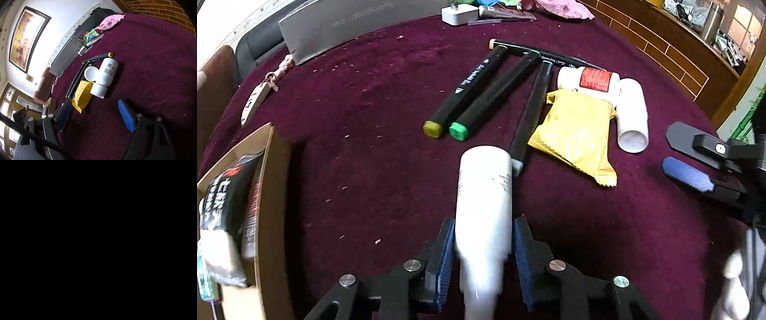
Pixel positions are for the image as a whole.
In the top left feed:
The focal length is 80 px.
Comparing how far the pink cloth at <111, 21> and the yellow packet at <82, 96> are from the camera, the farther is the pink cloth.
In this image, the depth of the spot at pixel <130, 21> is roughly 196 mm.
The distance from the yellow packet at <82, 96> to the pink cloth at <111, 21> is 343 mm.
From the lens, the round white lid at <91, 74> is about 168 mm away.
